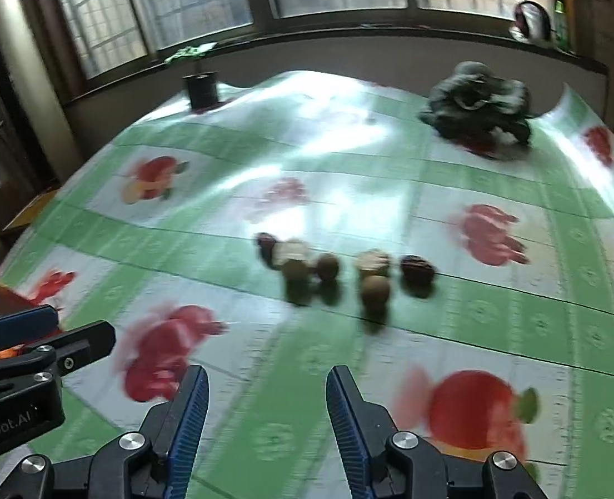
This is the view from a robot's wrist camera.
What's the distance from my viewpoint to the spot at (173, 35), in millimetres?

approximately 1441 mm

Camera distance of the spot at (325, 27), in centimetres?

approximately 118.4 cm

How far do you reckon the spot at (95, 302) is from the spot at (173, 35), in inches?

approximately 67.9 in

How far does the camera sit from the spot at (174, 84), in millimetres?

approximately 1417 mm

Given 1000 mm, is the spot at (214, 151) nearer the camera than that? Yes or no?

yes

